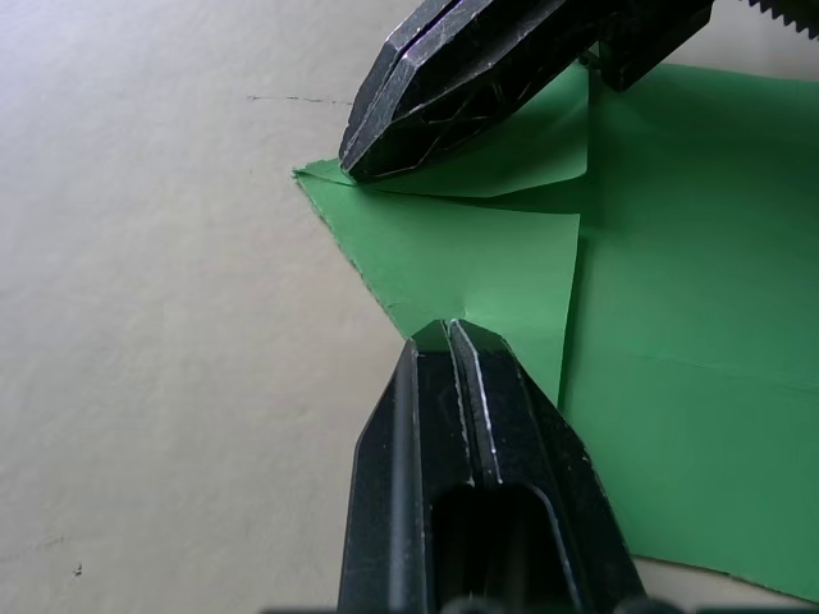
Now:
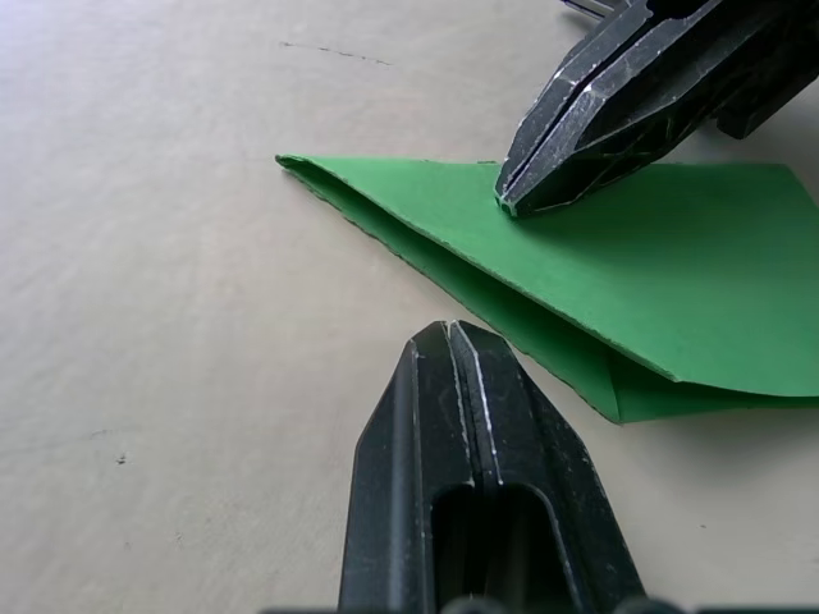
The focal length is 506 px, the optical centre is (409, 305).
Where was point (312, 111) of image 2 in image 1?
[280, 166]
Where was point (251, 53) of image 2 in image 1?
[218, 111]
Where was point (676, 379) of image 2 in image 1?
moved
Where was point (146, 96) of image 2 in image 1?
[113, 169]
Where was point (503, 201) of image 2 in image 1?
moved
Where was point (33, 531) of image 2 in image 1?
out of view
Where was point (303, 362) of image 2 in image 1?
[272, 443]
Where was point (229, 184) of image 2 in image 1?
[195, 254]
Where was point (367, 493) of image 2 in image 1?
on the gripper
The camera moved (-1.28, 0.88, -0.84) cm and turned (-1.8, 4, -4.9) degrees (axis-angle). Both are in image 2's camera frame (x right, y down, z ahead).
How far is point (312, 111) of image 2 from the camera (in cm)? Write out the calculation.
Same point in image 1: (280, 166)
Lens distortion: small
Without the rotation = (280, 166) rotated by (1.8, -4, 4.9) degrees = (254, 133)
Shift in x = 254 - 312 = -58 px
Pixels from centre = 254 - 409 = -155 px
Depth = (focal length · move right - pixels from centre · move ahead) / shift = (506 · (-1.28) - (-155) · (-0.84)) / (-58) = (-647.68 - 130.2) / (-58) = -777.88 / (-58) = 13.4 cm
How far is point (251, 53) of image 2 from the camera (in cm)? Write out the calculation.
Same point in image 1: (218, 111)
Lens distortion: small
Without the rotation = (218, 111) rotated by (1.8, -4, 4.9) degrees = (193, 69)
Shift in x = 193 - 251 = -58 px
Pixels from centre = 193 - 409 = -216 px
Depth = (focal length · move right - pixels from centre · move ahead) / shift = (506 · (-1.28) - (-216) · (-0.84)) / (-58) = (-647.68 - 181.44) / (-58) = -829.12 / (-58) = 14.3 cm
